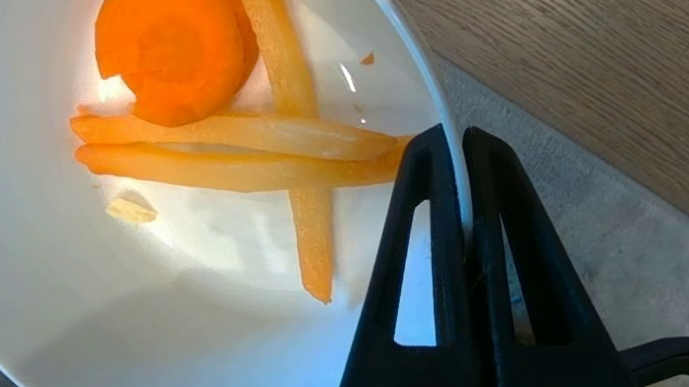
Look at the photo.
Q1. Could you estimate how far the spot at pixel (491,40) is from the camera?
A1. approximately 72.4 centimetres

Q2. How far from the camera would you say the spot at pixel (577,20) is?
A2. approximately 70.0 centimetres

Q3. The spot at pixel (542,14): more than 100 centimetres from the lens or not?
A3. nope

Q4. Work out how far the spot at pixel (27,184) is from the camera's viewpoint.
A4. approximately 15.7 centimetres

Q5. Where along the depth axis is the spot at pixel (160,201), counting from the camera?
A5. approximately 17.0 centimetres

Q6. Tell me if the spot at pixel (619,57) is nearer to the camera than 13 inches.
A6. nope

